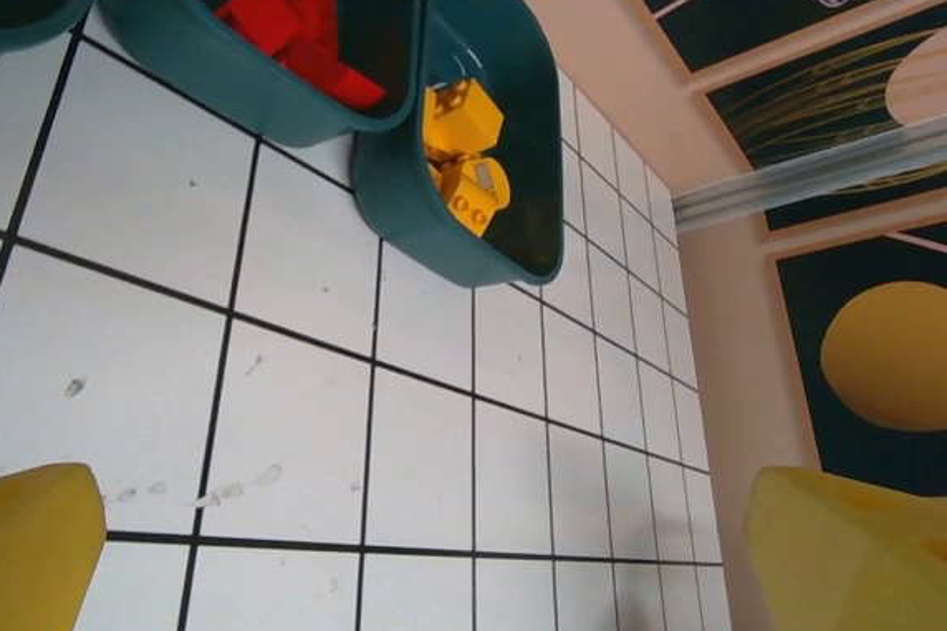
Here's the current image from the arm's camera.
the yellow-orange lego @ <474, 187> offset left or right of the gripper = 3.7 centimeters right
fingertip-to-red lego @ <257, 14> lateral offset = 8.3 centimeters left
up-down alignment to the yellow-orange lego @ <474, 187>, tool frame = 8.0 centimeters down
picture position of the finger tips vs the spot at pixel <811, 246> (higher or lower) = lower
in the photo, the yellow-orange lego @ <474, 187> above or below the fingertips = above
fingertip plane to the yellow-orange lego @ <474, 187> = 34.4 centimeters
